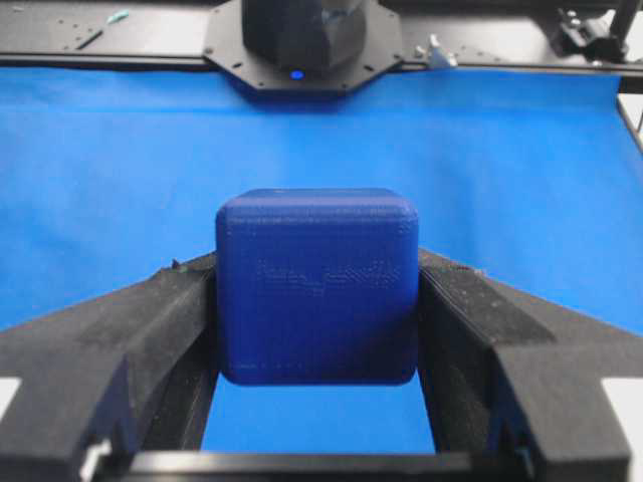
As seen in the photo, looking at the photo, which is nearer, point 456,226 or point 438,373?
point 438,373

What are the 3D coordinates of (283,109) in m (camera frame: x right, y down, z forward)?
(-0.025, -0.120, 0.604)

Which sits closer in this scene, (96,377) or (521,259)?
(96,377)

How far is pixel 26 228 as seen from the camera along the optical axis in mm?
500

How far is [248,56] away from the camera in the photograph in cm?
61.8

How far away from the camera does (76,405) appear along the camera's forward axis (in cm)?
8.9

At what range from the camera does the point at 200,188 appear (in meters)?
0.535

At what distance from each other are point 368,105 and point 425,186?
113mm

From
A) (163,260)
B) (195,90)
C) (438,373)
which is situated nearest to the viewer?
(438,373)

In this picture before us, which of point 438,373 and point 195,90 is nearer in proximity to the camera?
point 438,373

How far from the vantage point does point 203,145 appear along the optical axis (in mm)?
569

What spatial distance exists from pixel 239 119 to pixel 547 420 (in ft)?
1.745

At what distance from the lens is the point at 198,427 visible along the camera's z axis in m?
0.138

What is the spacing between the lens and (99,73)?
621 millimetres

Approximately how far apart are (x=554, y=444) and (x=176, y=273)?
0.269 ft

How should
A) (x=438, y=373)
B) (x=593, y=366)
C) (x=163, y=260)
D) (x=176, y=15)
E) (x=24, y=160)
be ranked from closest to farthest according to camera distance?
(x=593, y=366), (x=438, y=373), (x=163, y=260), (x=24, y=160), (x=176, y=15)

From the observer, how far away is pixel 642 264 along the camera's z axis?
495 mm

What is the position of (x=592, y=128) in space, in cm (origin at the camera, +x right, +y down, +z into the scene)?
(26.8, -10.3, 60.5)

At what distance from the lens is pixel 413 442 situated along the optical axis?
39.8 centimetres

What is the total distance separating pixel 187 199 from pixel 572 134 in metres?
0.360

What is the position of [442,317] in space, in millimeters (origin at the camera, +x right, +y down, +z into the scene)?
(26, 16, 126)

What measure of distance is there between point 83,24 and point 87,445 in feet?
2.299

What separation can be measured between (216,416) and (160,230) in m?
0.165
